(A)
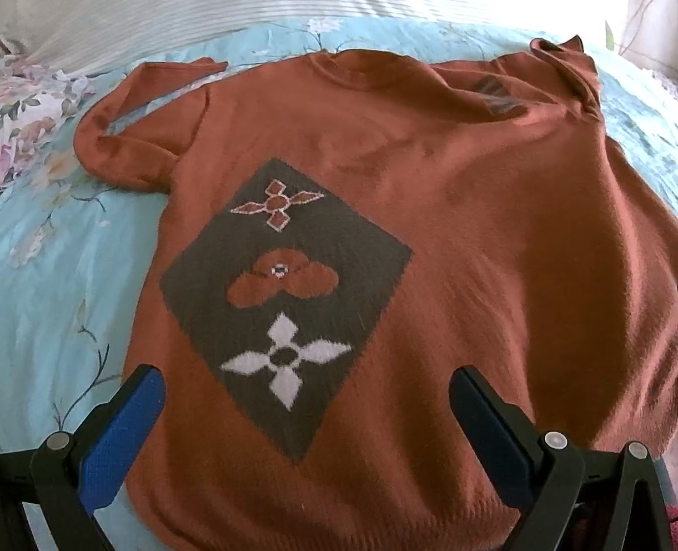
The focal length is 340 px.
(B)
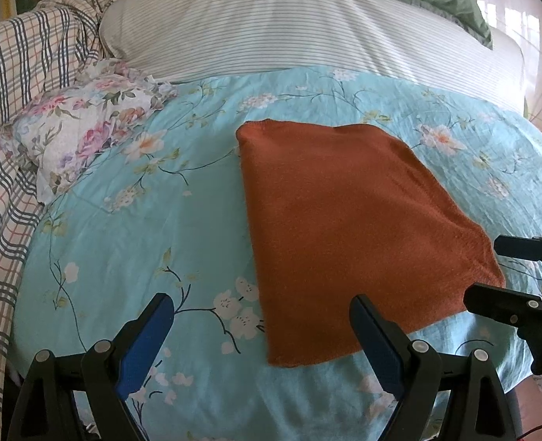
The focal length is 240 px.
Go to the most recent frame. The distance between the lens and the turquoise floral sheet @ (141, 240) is 25.6 cm.
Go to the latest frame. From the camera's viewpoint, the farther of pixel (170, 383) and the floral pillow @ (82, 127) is the floral pillow @ (82, 127).
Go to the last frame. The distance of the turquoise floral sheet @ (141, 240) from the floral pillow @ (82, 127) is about 35.2 cm.
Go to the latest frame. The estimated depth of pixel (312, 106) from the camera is 43.9 cm.
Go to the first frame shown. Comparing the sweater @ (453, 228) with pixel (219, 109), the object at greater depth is pixel (219, 109).
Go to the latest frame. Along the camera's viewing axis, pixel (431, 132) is 38.3 cm out.
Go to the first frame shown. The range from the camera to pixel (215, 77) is 41.3 cm.
